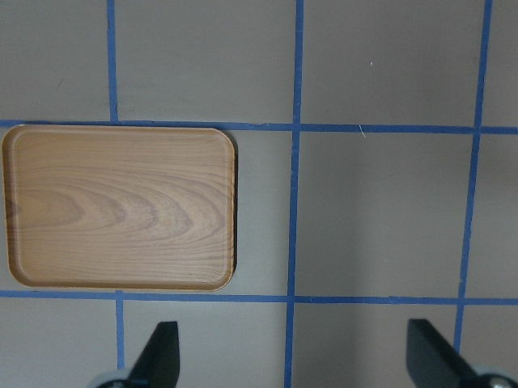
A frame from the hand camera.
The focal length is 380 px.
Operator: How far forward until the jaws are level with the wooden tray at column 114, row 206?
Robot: 14.0in
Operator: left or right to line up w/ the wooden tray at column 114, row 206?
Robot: left
